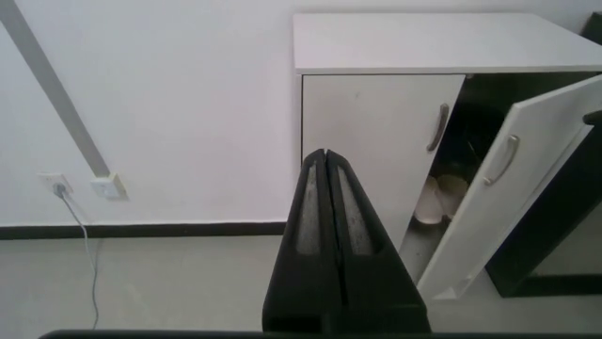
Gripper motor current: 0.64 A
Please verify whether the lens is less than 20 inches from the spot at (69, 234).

No.

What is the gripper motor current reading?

The gripper motor current is 0.64 A.

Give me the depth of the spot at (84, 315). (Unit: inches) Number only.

37.6

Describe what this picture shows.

A black gripper points toward a white cabinet with its right door open, beside a white wall with sockets and a cable hanging down to a pale floor.

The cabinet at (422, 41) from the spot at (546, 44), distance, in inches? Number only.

8.1

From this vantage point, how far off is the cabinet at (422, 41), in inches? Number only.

20.5

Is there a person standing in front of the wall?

No, nobody is there.

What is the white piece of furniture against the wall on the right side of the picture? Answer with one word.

Cabinet

